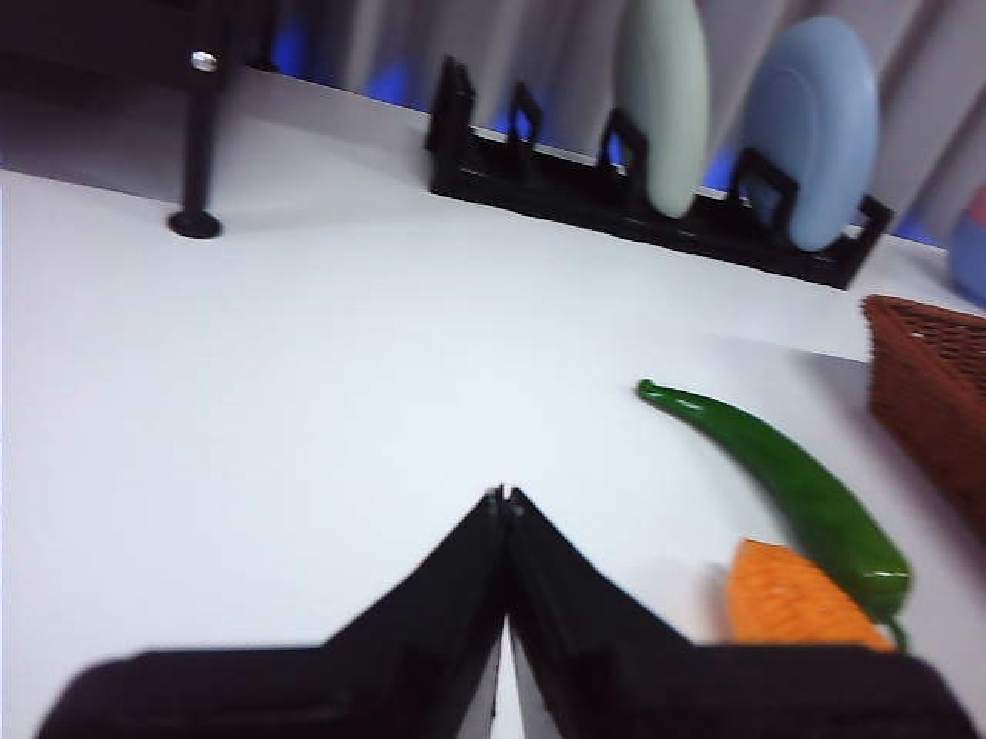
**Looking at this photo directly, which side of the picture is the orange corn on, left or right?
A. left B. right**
B

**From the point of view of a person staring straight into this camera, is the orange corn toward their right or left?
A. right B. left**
B

